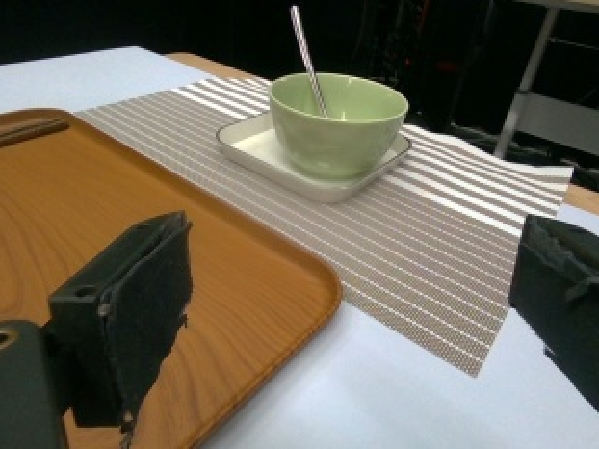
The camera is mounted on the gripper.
[request] Does the placemat at 416,241 appear somewhere other than right of the photo's centre?
[reply] no
[request] Should a planner that only sees the left half of the picture be able to grasp the tray at 16,211?
[reply] yes
